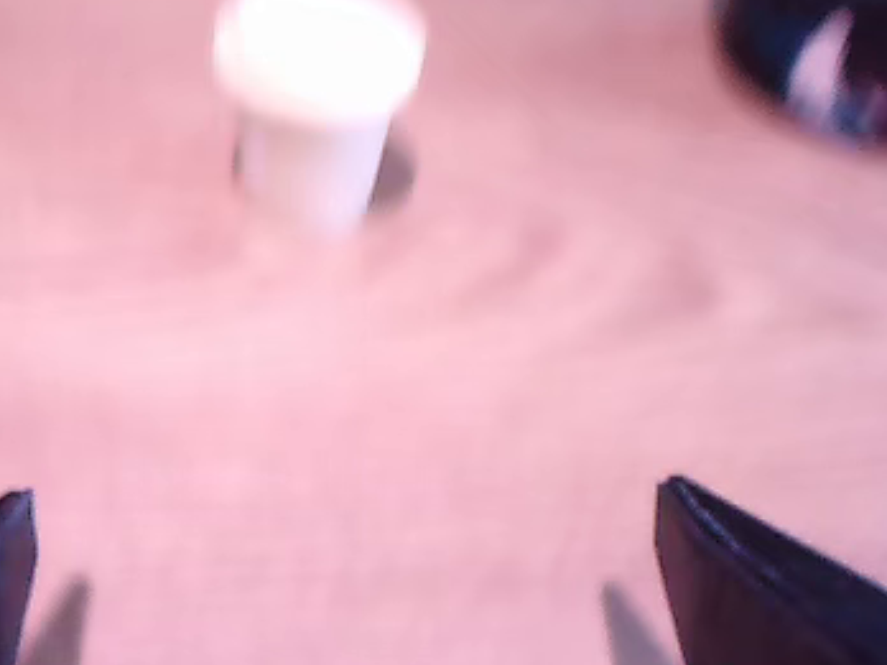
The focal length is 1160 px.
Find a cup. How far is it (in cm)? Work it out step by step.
Location: (322, 39)
Edges: (214, 51), (392, 121)
Apparent size = sqrt((392 - 214)**2 + (121 - 51)**2) = 191 px
True size ~ 3.4 cm
Depth = focal length * true size / apparent size = 1160 * 3.4 / 191 = 20.6 cm
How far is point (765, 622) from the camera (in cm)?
10.4
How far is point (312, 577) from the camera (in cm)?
17.0
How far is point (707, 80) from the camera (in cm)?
27.1
